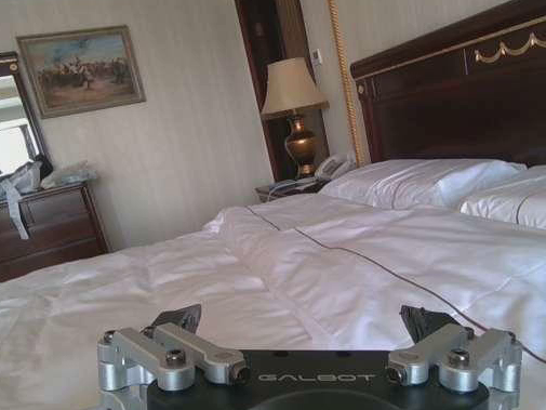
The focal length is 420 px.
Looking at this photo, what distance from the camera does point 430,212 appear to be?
1.07 metres

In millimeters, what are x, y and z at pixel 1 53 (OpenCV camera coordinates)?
(-2019, -1128, 3195)

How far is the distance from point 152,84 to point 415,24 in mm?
2439

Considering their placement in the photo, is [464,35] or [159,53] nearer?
[464,35]

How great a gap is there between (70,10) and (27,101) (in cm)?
79.6

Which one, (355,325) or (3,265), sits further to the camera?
(3,265)

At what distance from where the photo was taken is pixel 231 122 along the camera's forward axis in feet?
12.83

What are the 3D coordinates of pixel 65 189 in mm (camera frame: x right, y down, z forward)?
(-1472, -106, 3024)

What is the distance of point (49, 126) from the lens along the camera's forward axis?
3.39 m

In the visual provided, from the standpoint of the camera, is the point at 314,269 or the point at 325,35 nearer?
the point at 314,269

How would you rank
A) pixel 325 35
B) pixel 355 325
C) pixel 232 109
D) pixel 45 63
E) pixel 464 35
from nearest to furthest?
pixel 355 325
pixel 464 35
pixel 325 35
pixel 45 63
pixel 232 109

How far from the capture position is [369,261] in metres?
0.85

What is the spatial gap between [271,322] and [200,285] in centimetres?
33.8

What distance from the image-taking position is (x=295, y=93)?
2.53 metres

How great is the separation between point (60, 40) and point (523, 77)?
10.792 feet

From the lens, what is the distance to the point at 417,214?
3.527 feet

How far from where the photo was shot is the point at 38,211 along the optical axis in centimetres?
297.8

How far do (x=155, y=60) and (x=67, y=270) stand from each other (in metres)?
2.50

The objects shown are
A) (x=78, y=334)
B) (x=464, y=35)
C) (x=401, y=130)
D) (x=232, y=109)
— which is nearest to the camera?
(x=78, y=334)

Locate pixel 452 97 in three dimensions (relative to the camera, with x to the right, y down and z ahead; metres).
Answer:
(0.731, -0.436, 1.714)

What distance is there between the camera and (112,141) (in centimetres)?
357.1

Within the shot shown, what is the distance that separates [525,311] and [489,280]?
0.09 metres

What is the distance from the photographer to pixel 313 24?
2.67 meters
